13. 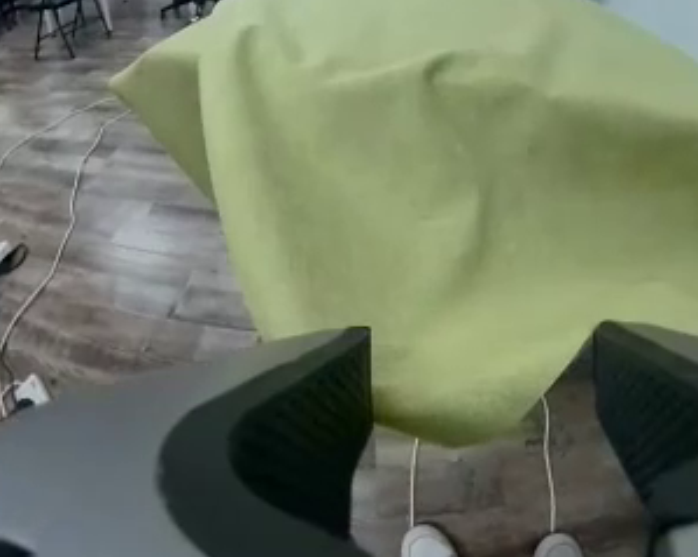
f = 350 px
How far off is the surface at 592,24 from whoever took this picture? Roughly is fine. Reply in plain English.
The picture puts the surface at 592,24 at a depth of 13 in.
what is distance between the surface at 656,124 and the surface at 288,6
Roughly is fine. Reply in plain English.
Between the surface at 656,124 and the surface at 288,6, the distance is 14 in.
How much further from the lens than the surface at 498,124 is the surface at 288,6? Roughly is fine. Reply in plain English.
The difference in camera distance, the surface at 288,6 minus the surface at 498,124, is 3 in.
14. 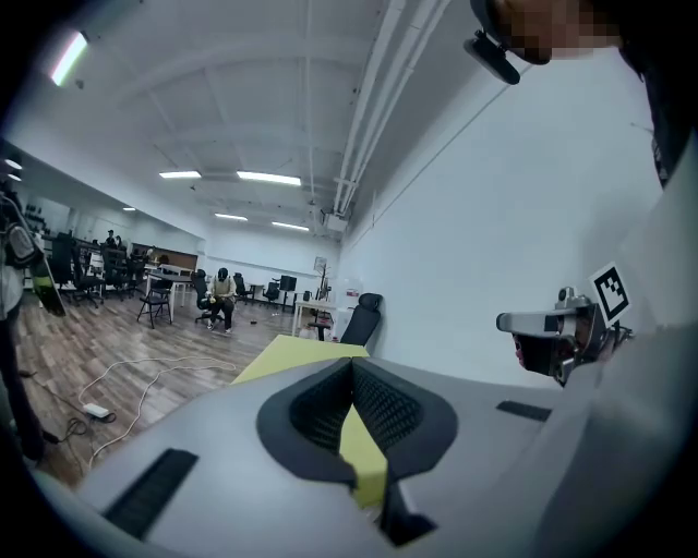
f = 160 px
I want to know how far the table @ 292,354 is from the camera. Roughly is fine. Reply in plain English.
By my estimate, the table @ 292,354 is 32 in from the camera.
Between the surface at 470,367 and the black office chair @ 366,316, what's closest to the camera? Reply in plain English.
Looking at the surface at 470,367 and the black office chair @ 366,316, the camera sits closer to the surface at 470,367.
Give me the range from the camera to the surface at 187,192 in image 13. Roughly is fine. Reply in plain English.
Measured from the camera, the surface at 187,192 in image 13 is 51 in away.
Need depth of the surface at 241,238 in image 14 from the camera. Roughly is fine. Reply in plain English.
From the lens, the surface at 241,238 in image 14 is about 196 in away.
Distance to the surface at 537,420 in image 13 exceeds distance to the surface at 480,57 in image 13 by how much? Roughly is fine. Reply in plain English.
Behind the surface at 480,57 in image 13, at a greater camera distance, sits the surface at 537,420 in image 13, by 22 in.
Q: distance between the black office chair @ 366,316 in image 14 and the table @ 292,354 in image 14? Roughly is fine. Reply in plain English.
The direct distance between the black office chair @ 366,316 in image 14 and the table @ 292,354 in image 14 works out to 34 in.
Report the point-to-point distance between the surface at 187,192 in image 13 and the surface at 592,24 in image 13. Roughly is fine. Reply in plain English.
The distance of the surface at 187,192 in image 13 from the surface at 592,24 in image 13 is about 53 in.
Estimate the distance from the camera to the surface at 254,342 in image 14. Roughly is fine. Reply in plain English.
The z-distance from the camera to the surface at 254,342 in image 14 is 98 in.
